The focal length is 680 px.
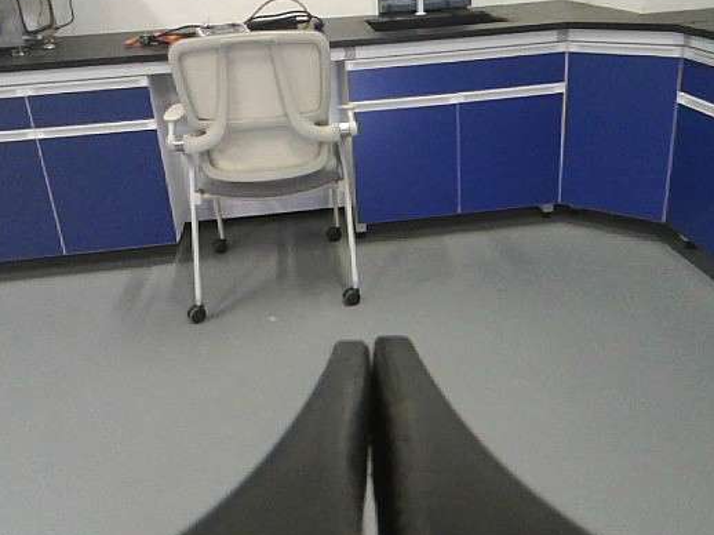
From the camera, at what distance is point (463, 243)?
247.7 centimetres

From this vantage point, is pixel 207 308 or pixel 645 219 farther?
pixel 645 219

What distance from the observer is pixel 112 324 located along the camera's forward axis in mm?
2117

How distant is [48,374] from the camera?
74.81 inches

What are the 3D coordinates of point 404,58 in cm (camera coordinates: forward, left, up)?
(224.0, -15.9, 70.5)

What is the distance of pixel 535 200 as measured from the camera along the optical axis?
100.14 inches

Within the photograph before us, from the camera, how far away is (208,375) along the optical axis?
1833 millimetres

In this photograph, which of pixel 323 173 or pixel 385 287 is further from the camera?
pixel 385 287

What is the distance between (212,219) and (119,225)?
47.4 centimetres

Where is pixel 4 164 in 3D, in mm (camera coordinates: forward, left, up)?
(2242, 1155, 339)

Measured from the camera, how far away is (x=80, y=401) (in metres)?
1.770

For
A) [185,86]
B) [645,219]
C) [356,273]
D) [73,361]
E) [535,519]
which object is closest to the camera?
[535,519]

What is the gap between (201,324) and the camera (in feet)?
6.823

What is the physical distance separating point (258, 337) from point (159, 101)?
0.884 metres

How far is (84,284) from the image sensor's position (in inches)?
93.90

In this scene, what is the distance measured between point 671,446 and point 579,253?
3.154 feet

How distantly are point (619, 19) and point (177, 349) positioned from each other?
1746 millimetres

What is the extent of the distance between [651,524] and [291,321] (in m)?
1.100

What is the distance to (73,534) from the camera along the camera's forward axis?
1388mm

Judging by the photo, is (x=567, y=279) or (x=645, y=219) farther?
(x=645, y=219)

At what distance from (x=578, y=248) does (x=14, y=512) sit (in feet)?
6.000

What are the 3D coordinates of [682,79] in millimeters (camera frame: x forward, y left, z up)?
(2092, -1026, 593)

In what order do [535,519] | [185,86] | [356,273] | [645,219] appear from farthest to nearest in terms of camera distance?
1. [645,219]
2. [356,273]
3. [185,86]
4. [535,519]
